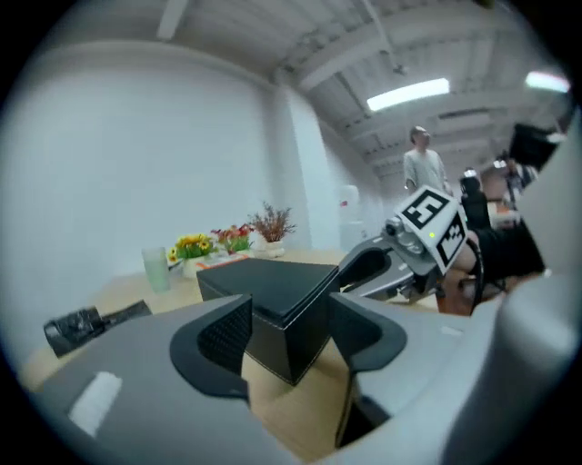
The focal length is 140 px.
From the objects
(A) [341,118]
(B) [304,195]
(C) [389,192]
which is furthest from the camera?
(C) [389,192]

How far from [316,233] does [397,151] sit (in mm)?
4282

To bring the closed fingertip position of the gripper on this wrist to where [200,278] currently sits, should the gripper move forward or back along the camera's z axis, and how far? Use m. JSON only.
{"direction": "forward", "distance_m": 0.076}

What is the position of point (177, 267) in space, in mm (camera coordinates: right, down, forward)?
(-521, 171, 510)

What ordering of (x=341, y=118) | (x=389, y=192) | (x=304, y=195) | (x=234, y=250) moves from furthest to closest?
1. (x=389, y=192)
2. (x=341, y=118)
3. (x=304, y=195)
4. (x=234, y=250)

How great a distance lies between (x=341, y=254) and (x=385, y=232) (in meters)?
0.432

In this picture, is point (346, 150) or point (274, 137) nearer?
point (274, 137)

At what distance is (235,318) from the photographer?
6.9cm

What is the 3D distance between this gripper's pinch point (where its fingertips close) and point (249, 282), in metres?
0.075

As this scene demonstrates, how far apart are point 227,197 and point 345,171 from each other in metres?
2.484

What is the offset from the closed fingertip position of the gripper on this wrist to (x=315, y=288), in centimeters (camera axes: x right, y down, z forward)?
(1.6, 0.6, 2.2)

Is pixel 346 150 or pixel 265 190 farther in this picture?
pixel 346 150

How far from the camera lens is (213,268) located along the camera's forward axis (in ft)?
0.712

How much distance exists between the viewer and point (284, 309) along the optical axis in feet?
0.332

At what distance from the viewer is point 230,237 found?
0.519 m

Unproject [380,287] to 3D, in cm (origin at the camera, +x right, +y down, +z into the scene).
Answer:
(10.5, 6.7, 13.8)

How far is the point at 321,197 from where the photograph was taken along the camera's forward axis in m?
1.329

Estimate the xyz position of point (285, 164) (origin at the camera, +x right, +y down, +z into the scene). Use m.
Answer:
(-0.063, -0.652, 1.280)

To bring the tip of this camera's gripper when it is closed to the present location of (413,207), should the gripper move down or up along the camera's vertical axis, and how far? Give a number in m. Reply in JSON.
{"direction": "up", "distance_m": 0.086}

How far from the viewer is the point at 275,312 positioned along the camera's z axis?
104 millimetres

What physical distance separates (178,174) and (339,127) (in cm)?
358.3

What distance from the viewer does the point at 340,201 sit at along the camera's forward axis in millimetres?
1812

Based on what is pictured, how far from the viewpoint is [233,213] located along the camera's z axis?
994mm

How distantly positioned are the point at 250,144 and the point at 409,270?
1.392m

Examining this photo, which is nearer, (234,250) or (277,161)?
(234,250)

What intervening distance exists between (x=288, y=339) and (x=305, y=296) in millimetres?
39

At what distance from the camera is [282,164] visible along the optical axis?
1303mm
